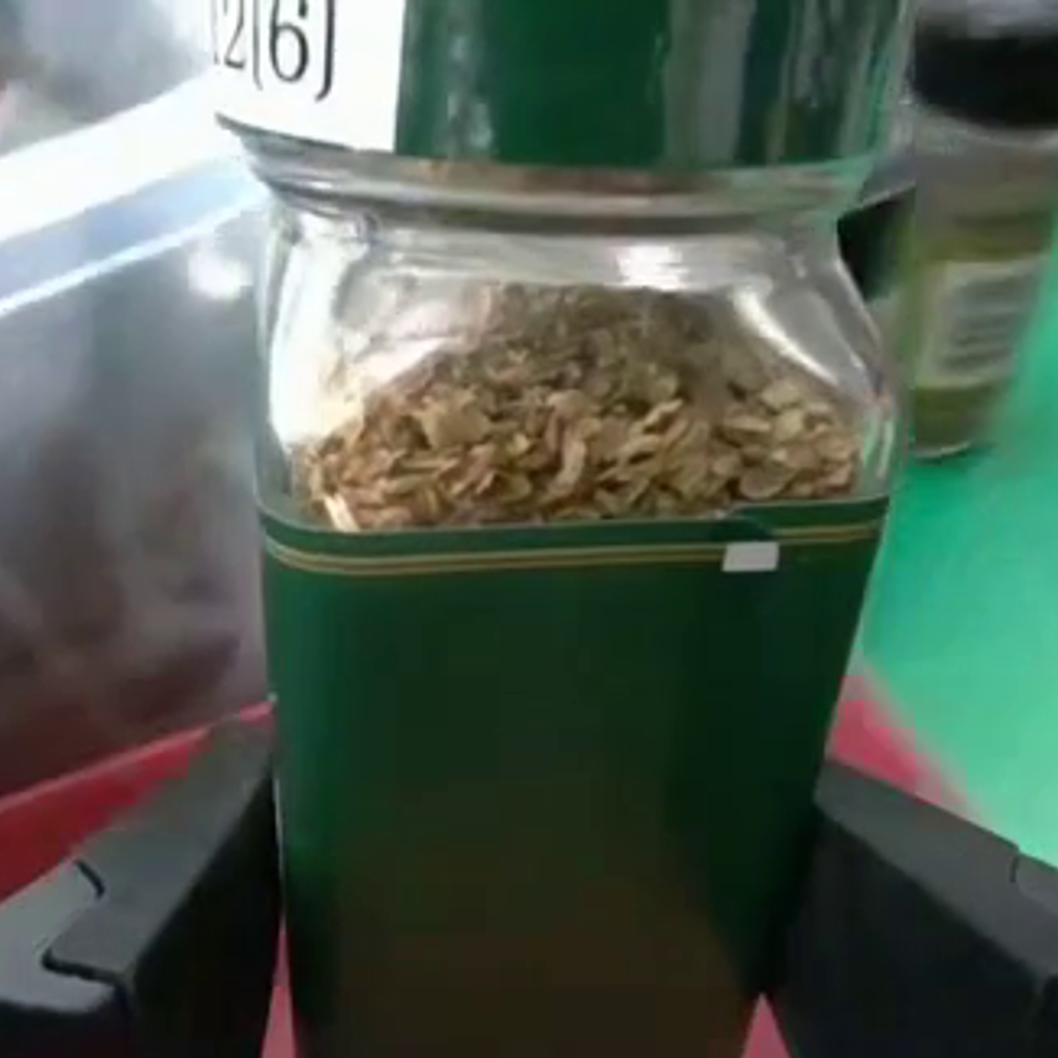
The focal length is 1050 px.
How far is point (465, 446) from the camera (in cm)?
6.3
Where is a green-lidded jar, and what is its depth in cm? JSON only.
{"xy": [579, 436], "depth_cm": 6.3}
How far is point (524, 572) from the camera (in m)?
0.066
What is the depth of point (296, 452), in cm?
6.5
